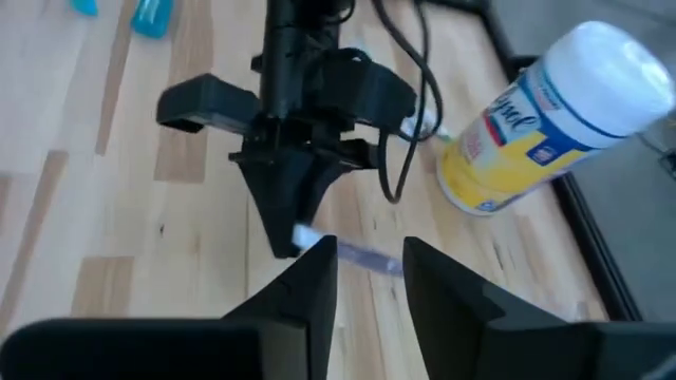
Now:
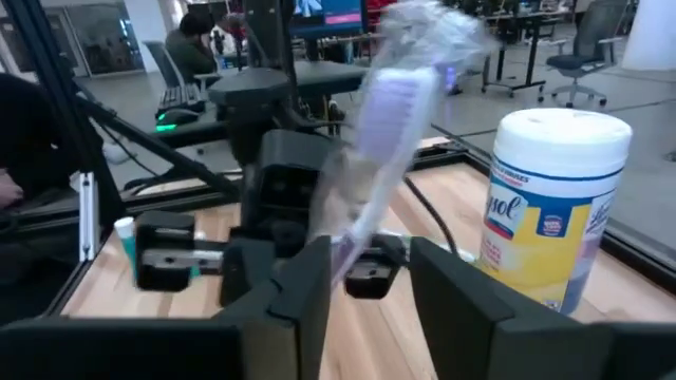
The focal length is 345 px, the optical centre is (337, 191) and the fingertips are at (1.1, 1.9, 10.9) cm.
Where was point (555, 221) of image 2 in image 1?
[548, 152]
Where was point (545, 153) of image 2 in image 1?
[593, 94]
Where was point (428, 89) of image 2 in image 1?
out of view
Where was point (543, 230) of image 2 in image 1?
[533, 154]
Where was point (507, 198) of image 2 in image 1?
[524, 113]
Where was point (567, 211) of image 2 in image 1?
[564, 150]
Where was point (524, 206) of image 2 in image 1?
[534, 128]
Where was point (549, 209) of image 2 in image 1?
[552, 141]
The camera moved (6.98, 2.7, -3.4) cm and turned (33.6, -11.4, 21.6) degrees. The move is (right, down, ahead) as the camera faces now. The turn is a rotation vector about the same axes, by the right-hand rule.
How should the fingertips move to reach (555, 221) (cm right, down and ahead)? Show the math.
Match in image 1: (548, 152)
Lens distortion: small
Without the rotation = (548, 152) rotated by (-33.6, 11.4, -21.6) degrees = (673, 261)
Disparity in x = 673 − 555 = 118 px
Pixels from centre = 673 − 337 = 336 px
Depth = (focal length × move right − pixels from centre × move ahead) ÷ disparity = (345 × 6.98 − 336 × (-3.4)) ÷ 118 = (2408.1 − (-1142.4)) ÷ 118 = 3550.5 ÷ 118 = 30.1 cm
Right of the camera ≈ 19.2 cm
Down from the camera ≈ 2.6 cm
Offset = (right, down, depth) − fingertips = (19.2, 2.6, 30.1) − (1.1, 1.9, 10.9) = (18.1, 0.7, 19.2) cm
Between the fingers? no
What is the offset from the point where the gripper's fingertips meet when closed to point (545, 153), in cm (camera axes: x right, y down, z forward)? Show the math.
Match in image 1: (593, 94)
Lens distortion: small
Without the rotation = (593, 94) rotated by (-33.6, 11.4, -21.6) degrees = (668, 186)
Disparity in x = 668 − 545 = 123 px
Pixels from centre = 668 − 337 = 331 px
Depth = (focal length × move right − pixels from centre × move ahead) ÷ disparity = (345 × 6.98 − 331 × (-3.4)) ÷ 123 = (2408.1 − (-1125.4)) ÷ 123 = 3533.5 ÷ 123 = 28.7 cm
Right of the camera = (x − centre x) × depth ÷ focal length = (545 − 337) × 28.7 ÷ 345 = 17.3 cm
Down from the camera = (y − centre y) × depth ÷ focal length = (153 − 191) × 28.7 ÷ 345 = -3.2 cm
Offset = (right, down, depth) − fingertips = (17.3, -3.2, 28.7) − (1.1, 1.9, 10.9) = (16.2, -5.1, 17.8) cm
Between the fingers? no
